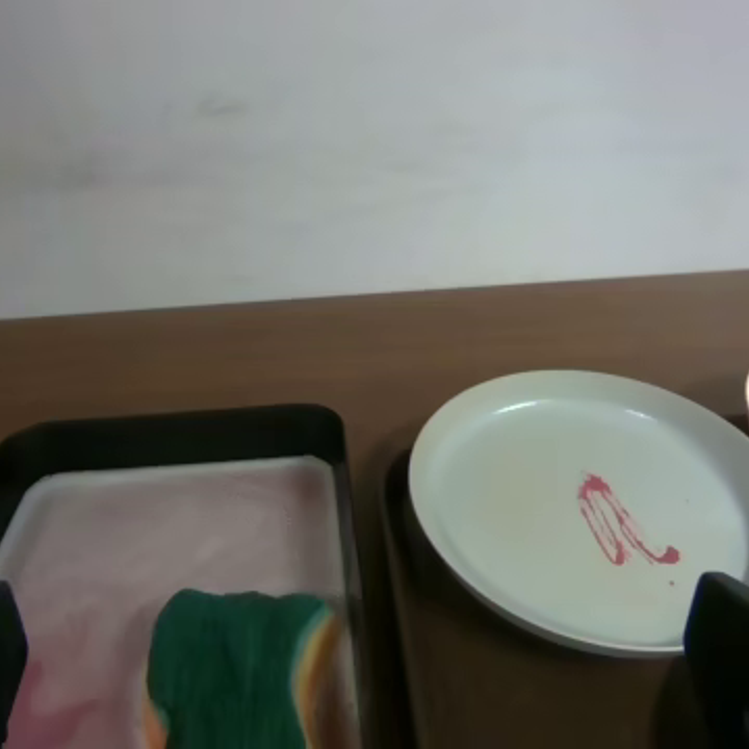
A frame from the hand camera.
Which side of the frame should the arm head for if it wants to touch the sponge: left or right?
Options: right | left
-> left
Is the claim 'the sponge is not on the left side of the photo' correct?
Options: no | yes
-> no
